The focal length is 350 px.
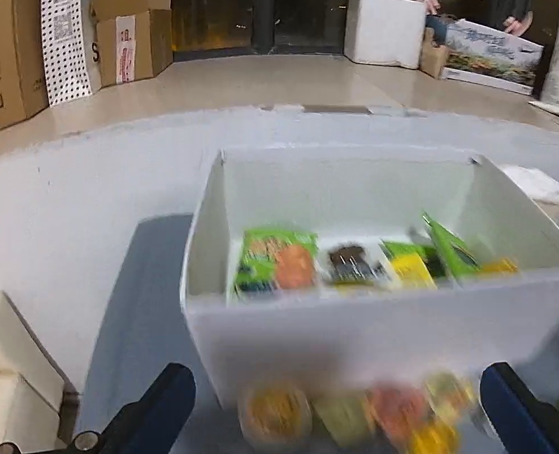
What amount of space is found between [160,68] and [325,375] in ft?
2.456

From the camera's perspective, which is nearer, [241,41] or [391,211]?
[391,211]

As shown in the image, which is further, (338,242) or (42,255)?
(42,255)

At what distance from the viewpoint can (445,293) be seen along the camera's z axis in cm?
17.3

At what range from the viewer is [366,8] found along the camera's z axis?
66.2cm

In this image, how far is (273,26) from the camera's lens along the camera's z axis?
83.4 centimetres

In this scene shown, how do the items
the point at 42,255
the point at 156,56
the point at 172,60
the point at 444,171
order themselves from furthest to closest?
the point at 172,60, the point at 156,56, the point at 42,255, the point at 444,171

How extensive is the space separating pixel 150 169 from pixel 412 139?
367mm

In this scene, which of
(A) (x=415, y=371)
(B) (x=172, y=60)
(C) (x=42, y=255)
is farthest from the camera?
(B) (x=172, y=60)

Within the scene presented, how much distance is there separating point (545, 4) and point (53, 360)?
161.8 cm

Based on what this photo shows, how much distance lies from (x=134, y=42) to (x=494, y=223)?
28.73 inches

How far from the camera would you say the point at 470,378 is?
0.246 m

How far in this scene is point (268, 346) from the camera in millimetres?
191

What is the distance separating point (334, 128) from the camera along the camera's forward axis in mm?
446

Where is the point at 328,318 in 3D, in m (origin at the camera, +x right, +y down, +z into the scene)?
(0.025, 0.048, 0.177)

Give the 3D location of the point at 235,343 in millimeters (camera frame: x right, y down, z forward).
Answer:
(-26, 64, 188)

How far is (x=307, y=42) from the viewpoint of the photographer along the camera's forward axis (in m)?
0.881

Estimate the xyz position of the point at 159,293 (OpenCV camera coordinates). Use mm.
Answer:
(-127, 65, 345)

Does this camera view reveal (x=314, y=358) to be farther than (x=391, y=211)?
No

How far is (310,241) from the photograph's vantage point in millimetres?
362

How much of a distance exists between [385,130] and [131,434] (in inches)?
18.14

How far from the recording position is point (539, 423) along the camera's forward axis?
0.187 ft

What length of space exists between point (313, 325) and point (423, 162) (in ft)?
0.821
